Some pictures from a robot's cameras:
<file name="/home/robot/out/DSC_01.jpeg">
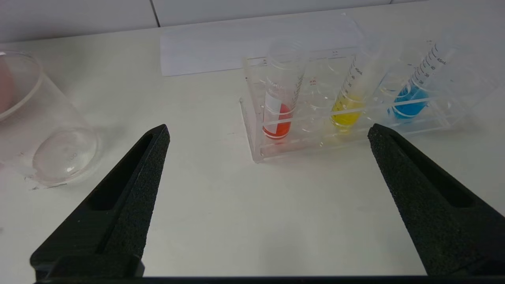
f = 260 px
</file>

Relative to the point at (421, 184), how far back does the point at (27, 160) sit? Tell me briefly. Roughly 0.138m farther from the camera.
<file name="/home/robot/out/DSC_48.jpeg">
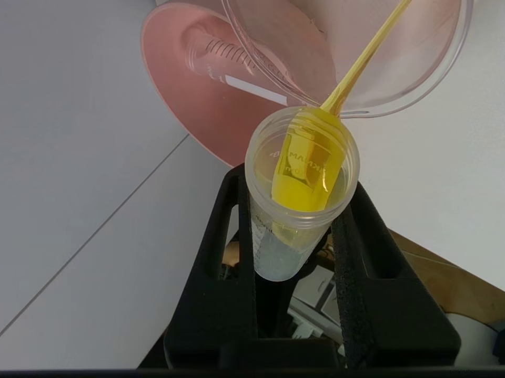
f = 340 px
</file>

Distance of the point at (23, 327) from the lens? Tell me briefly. 0.374m or so.
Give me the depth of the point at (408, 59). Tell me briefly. 0.213m.
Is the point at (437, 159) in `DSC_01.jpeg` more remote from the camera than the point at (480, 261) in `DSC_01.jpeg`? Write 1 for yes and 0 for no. 1
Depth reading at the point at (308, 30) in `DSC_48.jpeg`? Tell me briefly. 0.200m.
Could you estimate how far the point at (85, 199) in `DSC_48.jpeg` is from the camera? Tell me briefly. Roughly 0.362m.
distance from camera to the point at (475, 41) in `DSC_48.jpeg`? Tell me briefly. 0.180m from the camera.
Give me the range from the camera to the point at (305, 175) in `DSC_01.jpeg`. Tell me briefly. 0.270m, roughly.
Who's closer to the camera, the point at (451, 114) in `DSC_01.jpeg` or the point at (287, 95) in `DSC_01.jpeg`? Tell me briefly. That would be the point at (287, 95) in `DSC_01.jpeg`.
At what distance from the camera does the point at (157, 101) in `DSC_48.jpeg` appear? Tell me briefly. 0.383m.
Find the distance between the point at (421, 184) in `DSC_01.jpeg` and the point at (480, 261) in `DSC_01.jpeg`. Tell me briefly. approx 0.026m
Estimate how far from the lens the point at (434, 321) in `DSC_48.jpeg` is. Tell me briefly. The camera is 0.067m from the point at (434, 321) in `DSC_48.jpeg`.
